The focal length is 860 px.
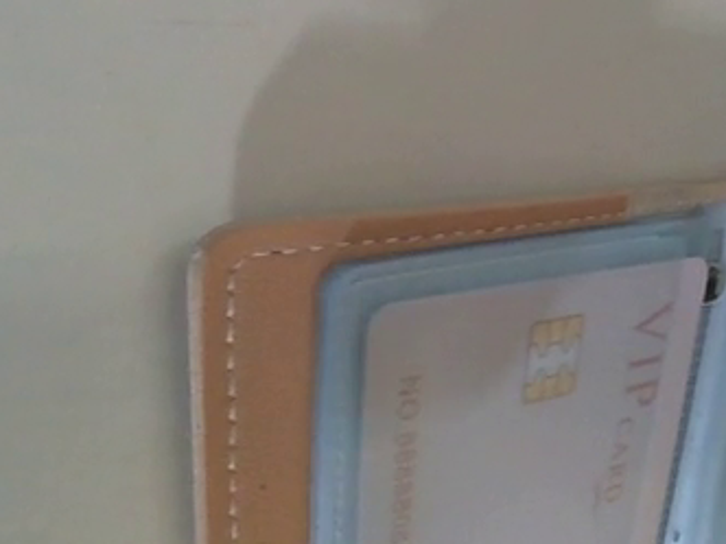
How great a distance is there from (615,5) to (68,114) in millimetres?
66

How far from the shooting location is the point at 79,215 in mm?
83

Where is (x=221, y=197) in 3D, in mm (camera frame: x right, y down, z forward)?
(-14, -7, 89)

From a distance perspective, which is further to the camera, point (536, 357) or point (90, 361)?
point (536, 357)

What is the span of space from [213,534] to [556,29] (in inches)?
2.80

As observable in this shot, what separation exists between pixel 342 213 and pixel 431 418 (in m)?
0.027

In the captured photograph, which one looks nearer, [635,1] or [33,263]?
[33,263]

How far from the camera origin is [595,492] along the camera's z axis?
0.122m

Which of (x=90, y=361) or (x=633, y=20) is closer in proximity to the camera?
(x=90, y=361)

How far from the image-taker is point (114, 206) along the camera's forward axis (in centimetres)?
8.4

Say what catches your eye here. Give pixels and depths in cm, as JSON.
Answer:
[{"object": "pale pink credit card", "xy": [512, 464], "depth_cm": 11.2}]

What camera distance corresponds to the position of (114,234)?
85 mm

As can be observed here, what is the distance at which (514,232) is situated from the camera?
0.344ft

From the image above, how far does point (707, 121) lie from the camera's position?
121 millimetres

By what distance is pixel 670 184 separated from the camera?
12.1 cm

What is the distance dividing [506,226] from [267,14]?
0.123 feet

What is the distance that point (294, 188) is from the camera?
93 mm

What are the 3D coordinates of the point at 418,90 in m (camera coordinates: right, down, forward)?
(0.006, -0.020, 0.097)
